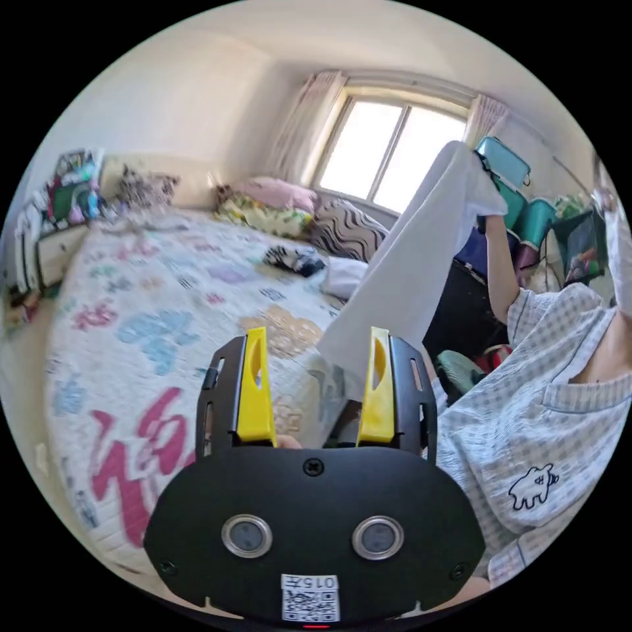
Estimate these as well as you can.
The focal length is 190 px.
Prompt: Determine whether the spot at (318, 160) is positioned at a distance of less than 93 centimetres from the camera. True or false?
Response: false

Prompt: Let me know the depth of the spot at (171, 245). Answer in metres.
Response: 0.519 metres

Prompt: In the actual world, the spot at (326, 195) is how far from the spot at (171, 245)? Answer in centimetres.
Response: 169.3 centimetres

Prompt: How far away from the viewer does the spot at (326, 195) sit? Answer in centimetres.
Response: 168.7 centimetres

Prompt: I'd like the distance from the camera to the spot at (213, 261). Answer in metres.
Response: 0.507 metres

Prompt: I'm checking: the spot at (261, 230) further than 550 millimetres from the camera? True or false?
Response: true

